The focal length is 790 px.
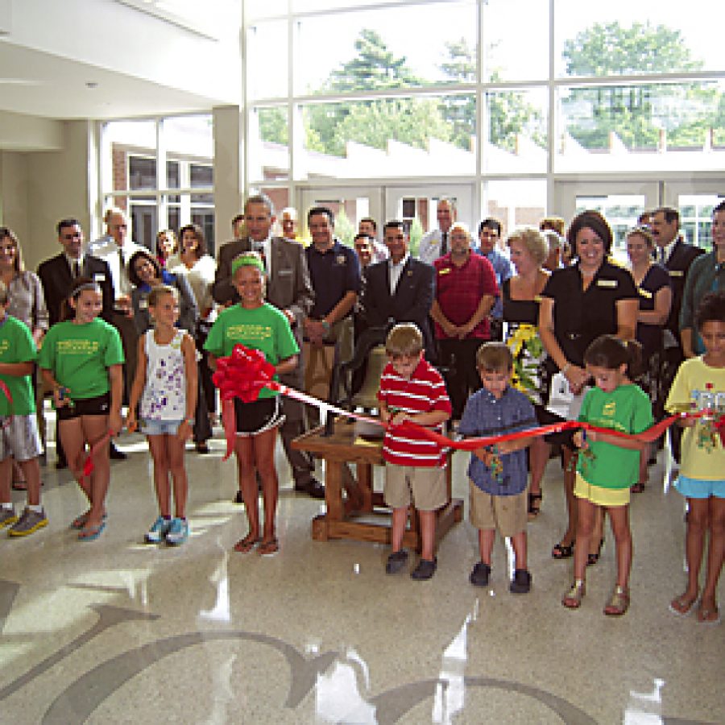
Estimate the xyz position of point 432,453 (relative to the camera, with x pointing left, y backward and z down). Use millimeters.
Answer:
(-318, -3580, 408)

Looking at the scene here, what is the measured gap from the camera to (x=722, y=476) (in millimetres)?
3111

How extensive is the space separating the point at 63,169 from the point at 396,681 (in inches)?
430

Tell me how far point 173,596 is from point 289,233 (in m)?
4.18

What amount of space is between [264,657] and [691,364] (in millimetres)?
2002

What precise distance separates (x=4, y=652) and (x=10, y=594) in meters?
0.55

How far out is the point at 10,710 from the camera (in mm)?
2592

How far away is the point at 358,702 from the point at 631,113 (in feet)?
25.8

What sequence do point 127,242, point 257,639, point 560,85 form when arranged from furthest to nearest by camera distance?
point 127,242 → point 560,85 → point 257,639

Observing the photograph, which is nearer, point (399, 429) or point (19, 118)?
point (399, 429)

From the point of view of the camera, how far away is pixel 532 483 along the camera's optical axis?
4445mm

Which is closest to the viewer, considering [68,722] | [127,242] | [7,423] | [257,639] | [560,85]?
[68,722]

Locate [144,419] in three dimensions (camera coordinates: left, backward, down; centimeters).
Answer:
(111, -405, 29)

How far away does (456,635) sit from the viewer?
3.07 meters

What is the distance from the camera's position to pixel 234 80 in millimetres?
10250

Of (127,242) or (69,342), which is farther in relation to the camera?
(127,242)

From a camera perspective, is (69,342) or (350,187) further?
(350,187)

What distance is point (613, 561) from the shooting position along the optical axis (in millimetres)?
3818

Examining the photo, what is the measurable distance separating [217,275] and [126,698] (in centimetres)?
277

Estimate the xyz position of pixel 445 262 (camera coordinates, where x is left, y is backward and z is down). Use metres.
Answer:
(-0.61, -5.80, -0.73)

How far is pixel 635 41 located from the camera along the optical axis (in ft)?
28.3

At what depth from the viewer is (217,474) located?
5387 mm

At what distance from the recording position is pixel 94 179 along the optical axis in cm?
1184
